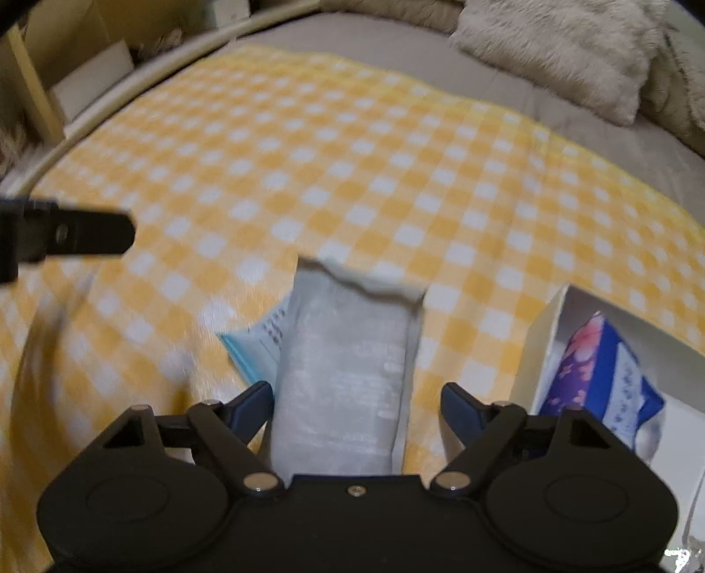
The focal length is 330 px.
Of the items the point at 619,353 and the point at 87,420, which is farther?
the point at 87,420

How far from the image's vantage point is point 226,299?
0.196 meters

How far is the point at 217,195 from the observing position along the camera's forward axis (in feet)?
0.785

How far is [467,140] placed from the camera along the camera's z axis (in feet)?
0.933

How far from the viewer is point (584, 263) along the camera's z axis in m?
0.215

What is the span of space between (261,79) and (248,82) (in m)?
0.019

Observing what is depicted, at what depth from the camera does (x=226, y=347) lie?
170 millimetres

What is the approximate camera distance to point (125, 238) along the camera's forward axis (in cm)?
10.3

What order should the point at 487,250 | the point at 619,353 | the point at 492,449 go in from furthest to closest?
the point at 487,250 → the point at 619,353 → the point at 492,449

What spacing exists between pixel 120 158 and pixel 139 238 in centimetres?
14.8

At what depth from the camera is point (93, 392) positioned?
6.07 inches

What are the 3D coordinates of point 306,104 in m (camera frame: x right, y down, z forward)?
(-0.059, -0.223, 0.310)

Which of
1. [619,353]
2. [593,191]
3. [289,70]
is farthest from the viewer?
[289,70]

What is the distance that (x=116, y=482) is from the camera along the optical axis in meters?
0.045

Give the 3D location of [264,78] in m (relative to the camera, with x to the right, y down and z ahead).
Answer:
(-0.125, -0.299, 0.340)

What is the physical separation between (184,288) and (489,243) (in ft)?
0.709

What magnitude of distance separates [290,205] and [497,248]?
0.158 m

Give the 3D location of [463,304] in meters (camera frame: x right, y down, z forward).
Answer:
(0.066, -0.001, 0.200)

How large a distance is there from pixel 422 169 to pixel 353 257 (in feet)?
0.373

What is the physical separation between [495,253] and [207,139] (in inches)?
11.40

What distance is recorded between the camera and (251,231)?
0.735ft

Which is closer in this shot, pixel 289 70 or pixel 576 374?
pixel 576 374

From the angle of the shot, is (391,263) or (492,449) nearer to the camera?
(492,449)
